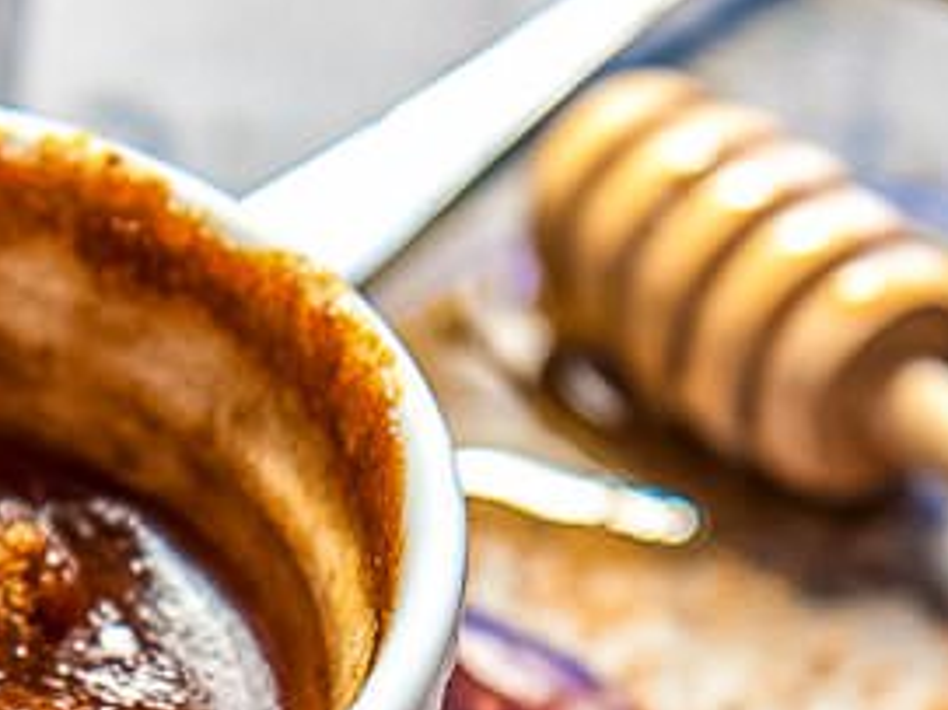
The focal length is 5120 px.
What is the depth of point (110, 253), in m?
0.39
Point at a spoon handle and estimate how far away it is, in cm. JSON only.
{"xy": [543, 61], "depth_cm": 47.6}
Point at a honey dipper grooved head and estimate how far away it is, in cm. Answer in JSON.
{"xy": [739, 278], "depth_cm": 46.0}
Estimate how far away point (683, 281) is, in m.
0.46
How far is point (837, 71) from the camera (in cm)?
51.7
